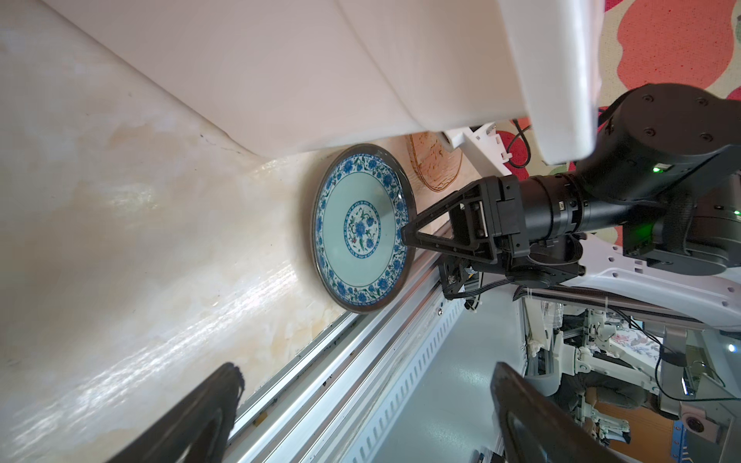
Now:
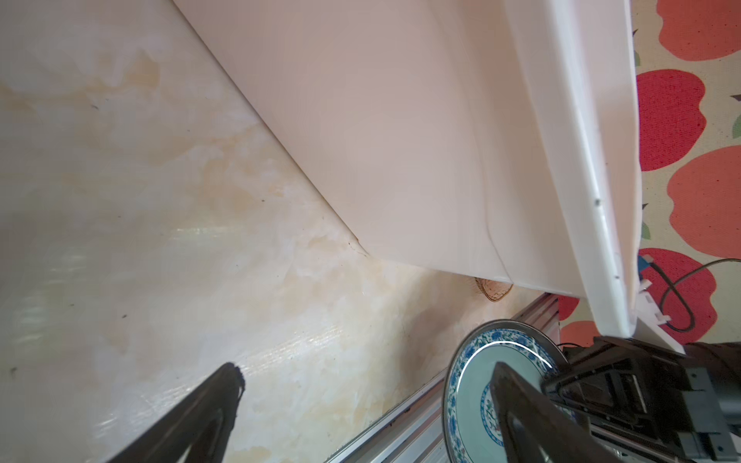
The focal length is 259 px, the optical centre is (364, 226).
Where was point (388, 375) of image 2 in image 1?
[313, 295]
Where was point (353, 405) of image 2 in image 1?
[267, 339]
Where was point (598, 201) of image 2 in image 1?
moved
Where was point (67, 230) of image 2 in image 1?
out of view
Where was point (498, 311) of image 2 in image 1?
hidden
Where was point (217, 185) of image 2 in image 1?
out of view
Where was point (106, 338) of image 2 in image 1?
out of view
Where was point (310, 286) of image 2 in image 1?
[141, 206]
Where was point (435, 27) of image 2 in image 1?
out of view
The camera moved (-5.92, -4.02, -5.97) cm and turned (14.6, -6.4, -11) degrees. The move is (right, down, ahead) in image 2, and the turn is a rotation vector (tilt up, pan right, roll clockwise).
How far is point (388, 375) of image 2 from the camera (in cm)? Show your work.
In image 1: (313, 295)
Lens distortion: small, but non-square pixels can throw off triangulation
Depth: about 26.4 cm
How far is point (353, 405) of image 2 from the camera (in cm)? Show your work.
In image 1: (267, 339)
Lens distortion: small, but non-square pixels can throw off triangulation
Depth: about 23.4 cm
